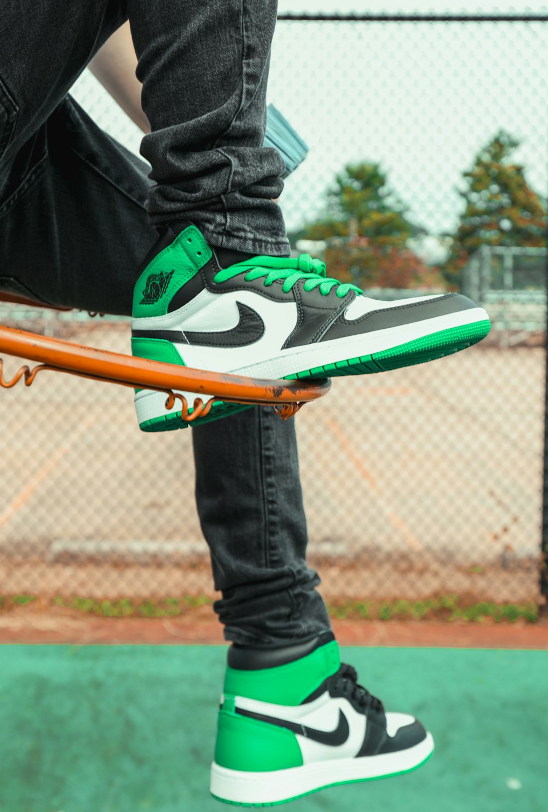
(1) Estimate the physical length of the green outsole at (357,368) from the picture.
1. 99 mm 2. 169 mm 3. 58 mm 4. 289 mm
Solution: 4.
(2) Compared to 80 mm, is the green and white sneaker at (278,321) wider?
1. No 2. Yes
Solution: 2.
(3) Compute the real length of the green and white sneaker at (278,321).
1. 166 mm 2. 297 mm
Solution: 2.
